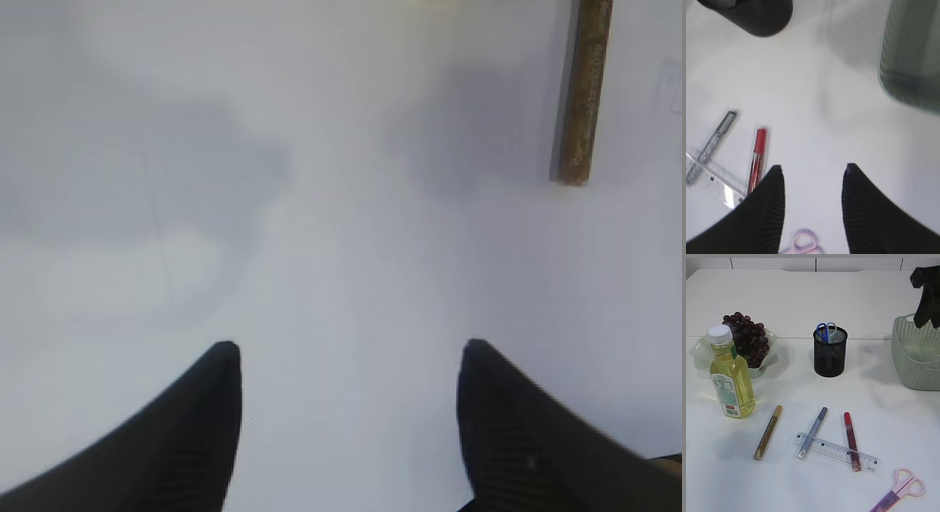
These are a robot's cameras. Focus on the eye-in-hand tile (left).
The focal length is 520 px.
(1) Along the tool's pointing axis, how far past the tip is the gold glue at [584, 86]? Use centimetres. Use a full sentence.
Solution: The along-axis distance from the fingertips to the gold glue at [584, 86] works out to 16.7 centimetres.
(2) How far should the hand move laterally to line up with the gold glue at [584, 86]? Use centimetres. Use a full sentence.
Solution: The arm's lateral step to align the jaws with the gold glue at [584, 86] is 11.5 centimetres to the right.
